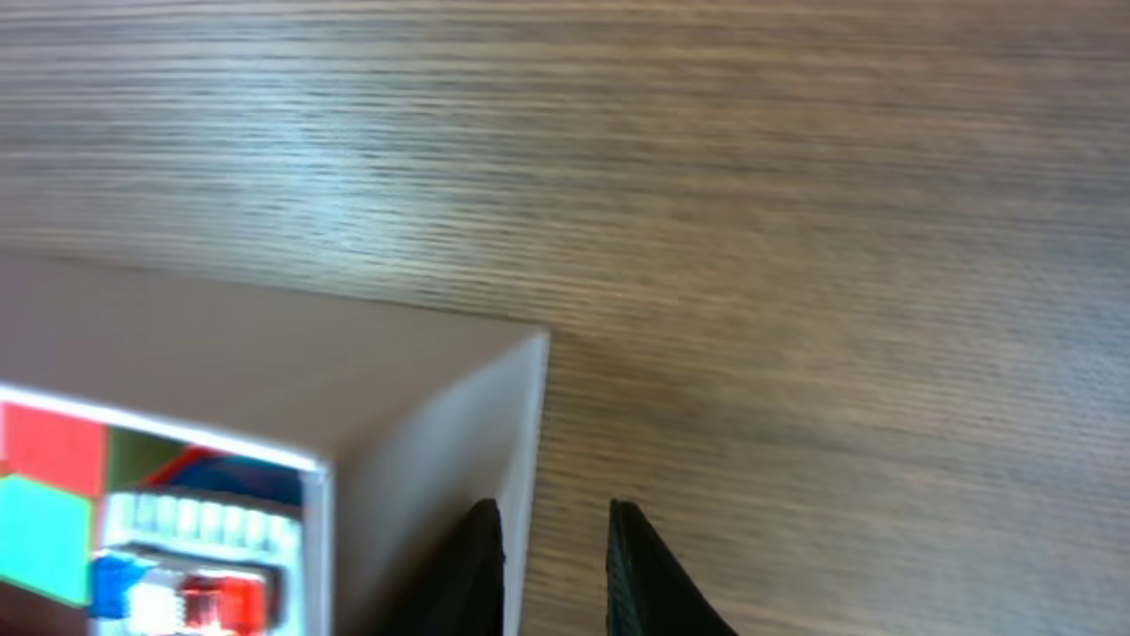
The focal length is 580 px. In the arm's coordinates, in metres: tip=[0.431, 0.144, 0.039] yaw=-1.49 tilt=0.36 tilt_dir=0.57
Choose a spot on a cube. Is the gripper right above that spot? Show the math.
Cube: pixel (45, 514)
Where the gripper would land: (595, 433)
Error right in the picture ≈ -0.101 m
Error up in the picture ≈ -0.006 m
Picture right, in the arm's axes = (cos(yaw), sin(yaw)) = (cos(-1.49), sin(-1.49)) = (0.081, -0.997)
Picture up, in the arm's axes = (-sin(yaw), cos(yaw)) = (0.997, 0.081)
Move = error right × picture right + error up × picture up = -0.101 × (0.081, -0.997) + (-0.006) × (0.997, 0.081) = (-0.014, 0.100) m
New position = tip + move = (0.431, 0.144) + (-0.014, 0.100) = (0.417, 0.244) m
Length of the move = √((-0.014)² + 0.100²) = 0.101 m
Lined up (within 0.02 m)? 0.101 ≥ 0.02, so no
